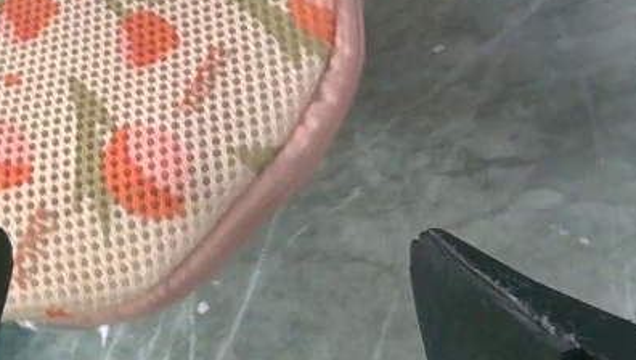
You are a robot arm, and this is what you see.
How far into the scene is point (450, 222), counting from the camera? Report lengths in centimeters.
27.4 centimeters

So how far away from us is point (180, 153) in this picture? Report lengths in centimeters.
18.0 centimeters

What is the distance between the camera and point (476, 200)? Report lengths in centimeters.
26.8 centimeters

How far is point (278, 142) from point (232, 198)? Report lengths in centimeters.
1.9 centimeters

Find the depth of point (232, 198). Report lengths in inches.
7.0 inches

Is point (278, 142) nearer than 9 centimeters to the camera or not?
nope

